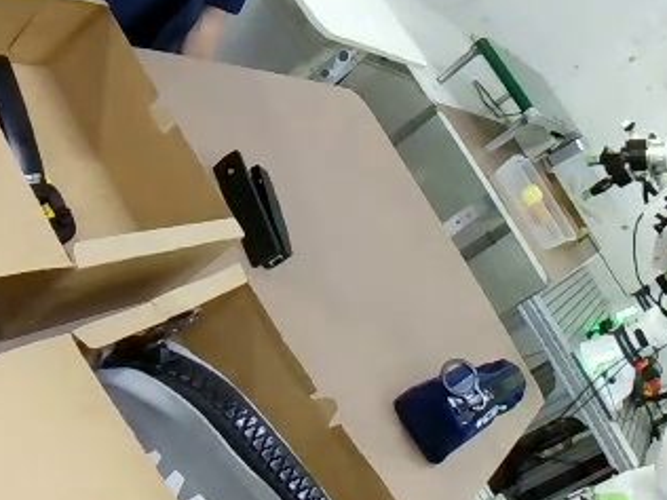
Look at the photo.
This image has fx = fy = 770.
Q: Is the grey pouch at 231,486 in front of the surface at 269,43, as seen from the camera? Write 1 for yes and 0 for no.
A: 1
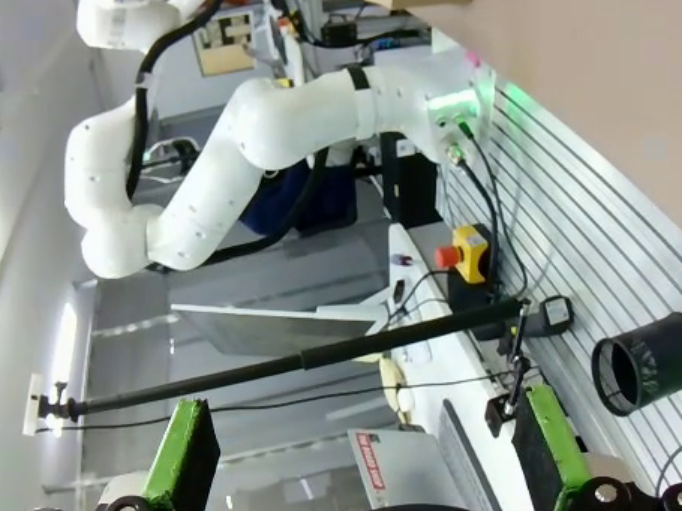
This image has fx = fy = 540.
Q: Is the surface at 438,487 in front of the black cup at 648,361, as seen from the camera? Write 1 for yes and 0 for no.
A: 0
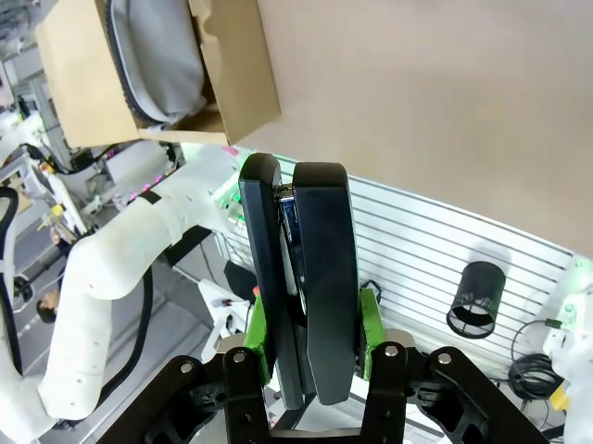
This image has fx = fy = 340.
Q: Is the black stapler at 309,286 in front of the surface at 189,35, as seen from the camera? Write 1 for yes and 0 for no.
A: 1
